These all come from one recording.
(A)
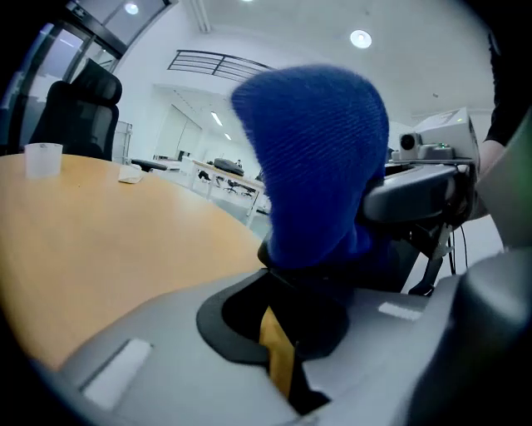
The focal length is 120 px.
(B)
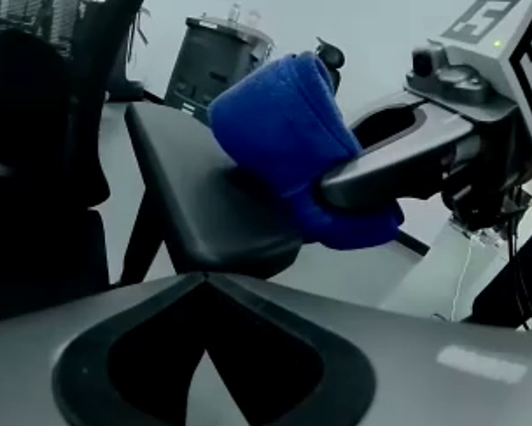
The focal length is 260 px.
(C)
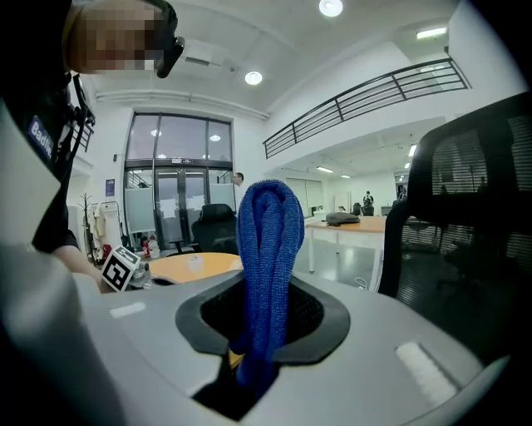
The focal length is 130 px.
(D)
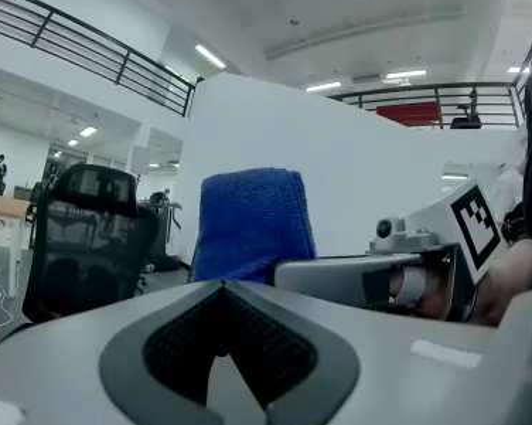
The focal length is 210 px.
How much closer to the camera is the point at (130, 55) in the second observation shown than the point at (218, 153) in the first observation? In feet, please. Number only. 8.3
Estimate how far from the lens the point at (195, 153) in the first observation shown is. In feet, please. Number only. 16.0
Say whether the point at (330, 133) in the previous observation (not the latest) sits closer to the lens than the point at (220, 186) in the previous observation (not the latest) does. Yes.
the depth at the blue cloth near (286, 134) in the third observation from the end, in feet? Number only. 0.5
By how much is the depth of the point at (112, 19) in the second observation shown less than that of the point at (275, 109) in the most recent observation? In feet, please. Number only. 8.3
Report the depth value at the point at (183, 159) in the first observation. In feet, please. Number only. 15.1
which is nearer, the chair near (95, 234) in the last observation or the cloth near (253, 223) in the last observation cloth
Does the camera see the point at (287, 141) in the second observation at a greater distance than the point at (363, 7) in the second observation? No.
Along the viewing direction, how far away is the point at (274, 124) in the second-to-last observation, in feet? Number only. 14.4
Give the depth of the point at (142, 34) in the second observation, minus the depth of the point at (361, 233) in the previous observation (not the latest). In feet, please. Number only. 3.7
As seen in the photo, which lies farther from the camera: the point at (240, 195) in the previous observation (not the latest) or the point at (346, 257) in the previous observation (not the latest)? point at (240, 195) in the previous observation (not the latest)
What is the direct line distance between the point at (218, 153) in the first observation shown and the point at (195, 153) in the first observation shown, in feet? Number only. 3.9
